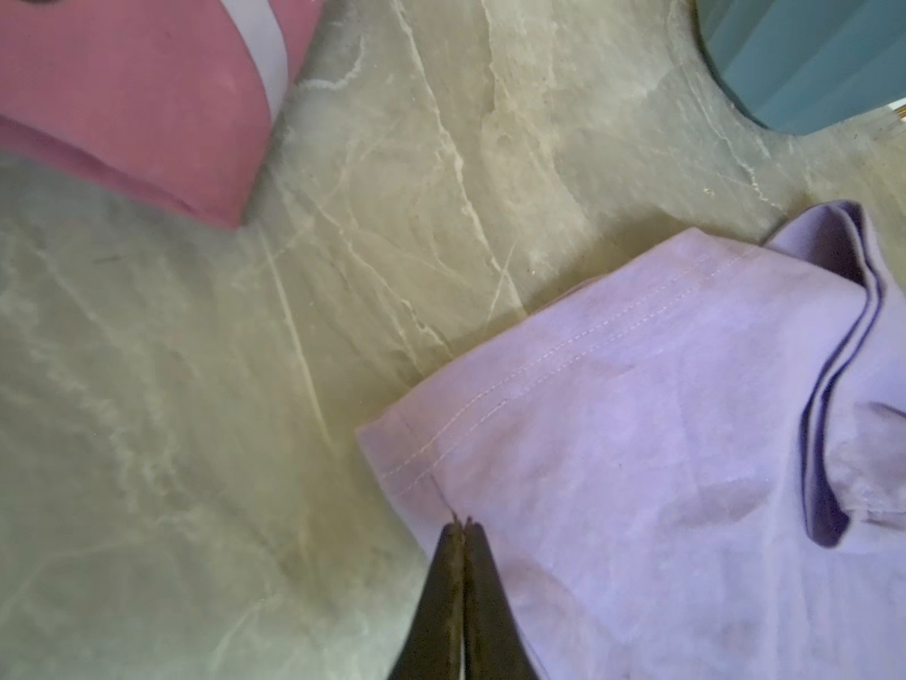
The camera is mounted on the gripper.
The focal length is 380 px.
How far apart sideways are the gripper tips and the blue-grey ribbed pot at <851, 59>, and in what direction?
I'd say 6.5 in to the right.
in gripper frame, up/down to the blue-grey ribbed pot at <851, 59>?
Just 4.4 in up.
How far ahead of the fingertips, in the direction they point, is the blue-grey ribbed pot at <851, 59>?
It's 5.0 in.
